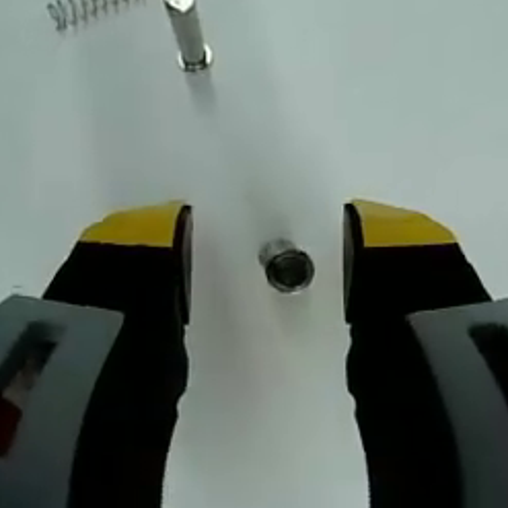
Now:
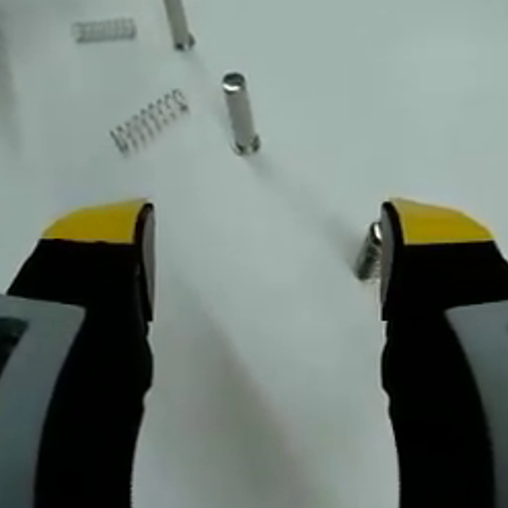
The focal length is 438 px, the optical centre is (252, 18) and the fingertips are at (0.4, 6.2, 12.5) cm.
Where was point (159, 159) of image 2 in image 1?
[97, 47]
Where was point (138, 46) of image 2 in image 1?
out of view
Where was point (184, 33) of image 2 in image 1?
out of view
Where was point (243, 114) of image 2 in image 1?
[191, 31]
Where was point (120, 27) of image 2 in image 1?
out of view
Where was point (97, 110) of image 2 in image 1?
out of view
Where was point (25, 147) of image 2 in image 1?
out of view
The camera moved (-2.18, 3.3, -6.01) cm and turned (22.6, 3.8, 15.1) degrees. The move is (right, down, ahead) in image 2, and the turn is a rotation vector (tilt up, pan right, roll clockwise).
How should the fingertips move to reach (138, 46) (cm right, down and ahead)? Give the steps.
Same point in image 1: out of view, so can't triangulate
Estimated depth ≈ 32.5 cm
Right of the camera ≈ -8.7 cm
Down from the camera ≈ 2.1 cm
Offset = (right, down, depth) - fingertips = (-8.7, 2.1, 32.5) - (0.4, 6.2, 12.5) = (-9.1, -4.1, 20.0) cm
Would closing now pinch that exact spot? no
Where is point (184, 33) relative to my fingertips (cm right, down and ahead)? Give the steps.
Same point in image 1: out of view, so can't triangulate
Estimated depth ≈ 31.0 cm
Right of the camera = (x - centre x) · depth / focal length = (184 - 252) · 31.0 / 438 = -4.8 cm
Down from the camera = (y - centre y) · depth / focal length = (33 - 18) · 31.0 / 438 = 1.1 cm
Offset = (right, down, depth) - fingertips = (-4.8, 1.1, 31.0) - (0.4, 6.2, 12.5) = (-5.2, -5.1, 18.5) cm
Would closing now pinch that exact spot? no
